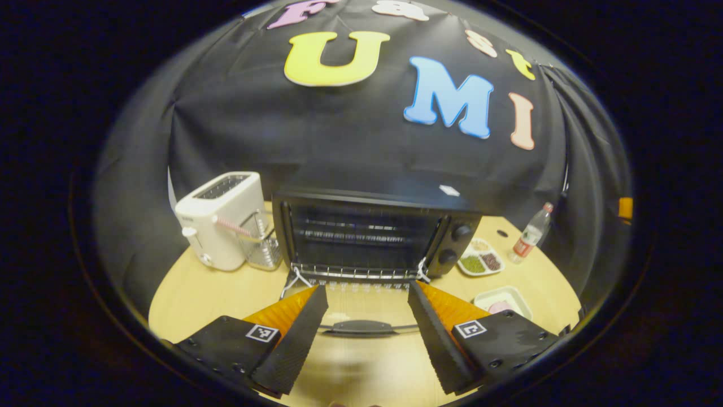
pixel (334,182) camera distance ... 12 inches
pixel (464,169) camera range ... 22 inches
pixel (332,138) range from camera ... 20 inches
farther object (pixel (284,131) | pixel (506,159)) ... pixel (506,159)
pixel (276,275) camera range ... 13 inches
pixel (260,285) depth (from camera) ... 12 inches
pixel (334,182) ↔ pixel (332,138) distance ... 11 inches
